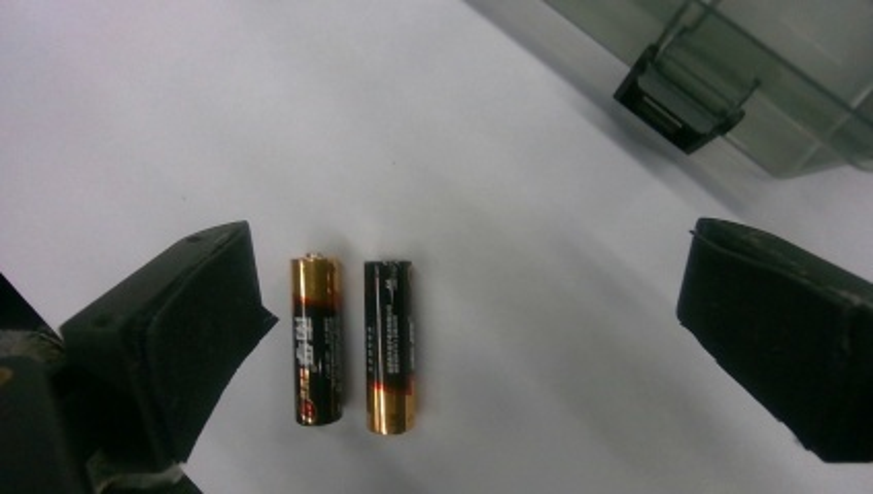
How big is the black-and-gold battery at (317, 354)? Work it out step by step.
Real size ≈ 5.0 cm
Edge pixels: (315, 253), (320, 424)
Size in pixels = √((320 − 315)² + (424 − 253)²) = 171 px
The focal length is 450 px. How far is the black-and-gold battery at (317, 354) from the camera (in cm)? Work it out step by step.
Distance from the camera = focal length × real size / size in pixels = 450 × 5.0 / 171 = 13.2 cm
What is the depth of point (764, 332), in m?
0.072
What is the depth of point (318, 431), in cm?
14.2
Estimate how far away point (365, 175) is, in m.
0.140
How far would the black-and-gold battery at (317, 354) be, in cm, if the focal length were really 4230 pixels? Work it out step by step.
Distance from the camera = focal length × real size / size in pixels = 4230 × 5.0 / 171 = 123.7 cm
